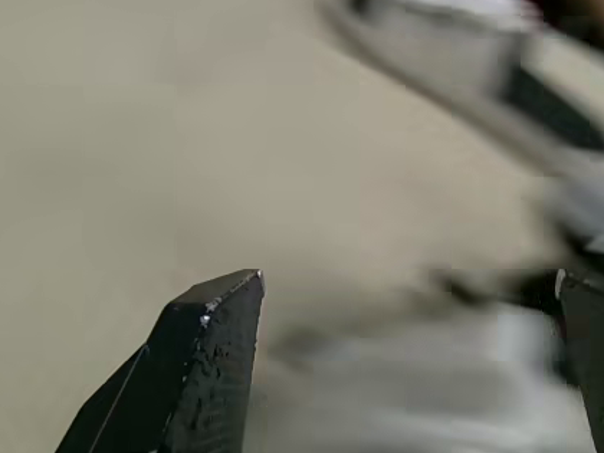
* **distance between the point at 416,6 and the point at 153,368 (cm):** 42.2
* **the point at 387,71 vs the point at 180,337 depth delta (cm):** 38.4
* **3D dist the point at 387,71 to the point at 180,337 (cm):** 41.7
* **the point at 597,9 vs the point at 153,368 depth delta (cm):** 76.6
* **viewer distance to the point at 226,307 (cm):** 8.3
